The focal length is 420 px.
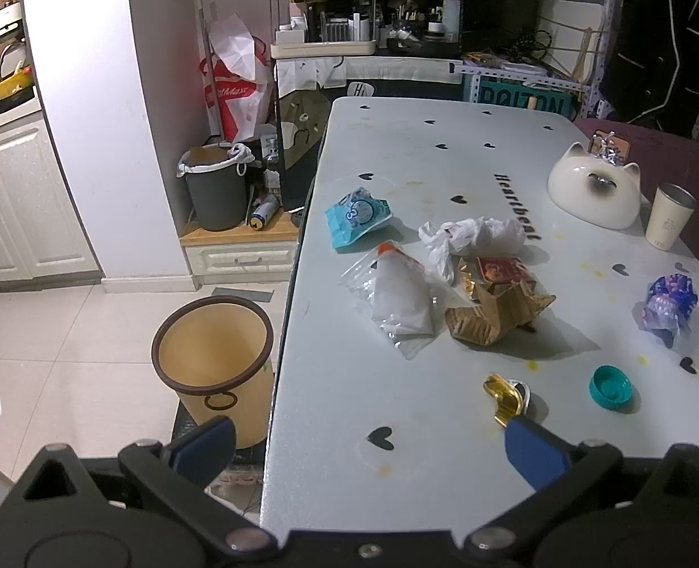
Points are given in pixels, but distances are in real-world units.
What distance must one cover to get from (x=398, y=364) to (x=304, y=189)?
115.1 centimetres

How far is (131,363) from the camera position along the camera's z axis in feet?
4.486

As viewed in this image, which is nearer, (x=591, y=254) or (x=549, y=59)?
(x=591, y=254)

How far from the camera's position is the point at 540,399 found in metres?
0.383

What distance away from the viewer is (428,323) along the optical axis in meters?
0.453

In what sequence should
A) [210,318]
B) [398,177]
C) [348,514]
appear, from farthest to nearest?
[210,318]
[398,177]
[348,514]

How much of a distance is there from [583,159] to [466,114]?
1.612 feet

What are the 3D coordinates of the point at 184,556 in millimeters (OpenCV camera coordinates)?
(-24, 38, 47)

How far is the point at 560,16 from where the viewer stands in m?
1.153

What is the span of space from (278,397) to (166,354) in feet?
1.642

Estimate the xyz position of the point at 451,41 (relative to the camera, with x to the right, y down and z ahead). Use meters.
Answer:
(0.309, -0.775, 1.144)

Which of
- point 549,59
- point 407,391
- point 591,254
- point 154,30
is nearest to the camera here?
point 407,391

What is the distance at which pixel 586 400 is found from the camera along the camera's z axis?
1.241 ft

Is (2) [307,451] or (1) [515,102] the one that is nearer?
(2) [307,451]

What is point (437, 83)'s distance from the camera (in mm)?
1207

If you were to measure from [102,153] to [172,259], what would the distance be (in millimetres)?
513

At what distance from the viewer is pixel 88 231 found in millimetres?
1456

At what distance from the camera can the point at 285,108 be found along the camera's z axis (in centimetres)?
128.4

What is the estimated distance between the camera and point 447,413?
377 millimetres

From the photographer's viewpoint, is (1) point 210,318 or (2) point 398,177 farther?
(1) point 210,318

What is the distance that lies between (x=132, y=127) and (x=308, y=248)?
1018 millimetres

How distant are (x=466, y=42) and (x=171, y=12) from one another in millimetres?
1038

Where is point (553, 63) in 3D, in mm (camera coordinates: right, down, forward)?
(724, -824, 1246)
